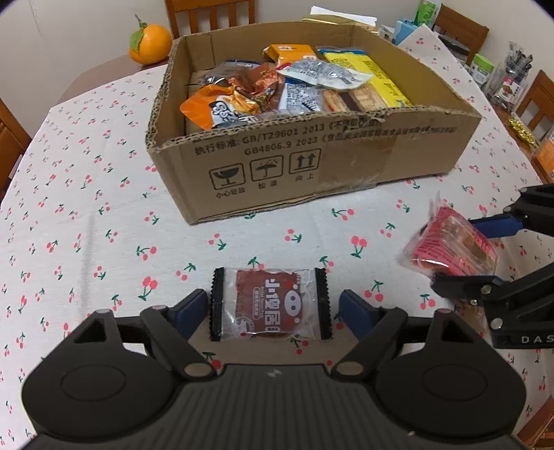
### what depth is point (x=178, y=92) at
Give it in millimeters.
203

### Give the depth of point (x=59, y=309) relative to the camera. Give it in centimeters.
15

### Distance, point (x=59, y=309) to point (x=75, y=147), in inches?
8

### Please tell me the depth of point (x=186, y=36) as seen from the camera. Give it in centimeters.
24

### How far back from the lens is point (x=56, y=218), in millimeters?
188

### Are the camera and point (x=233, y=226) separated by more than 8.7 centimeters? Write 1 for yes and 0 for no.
1

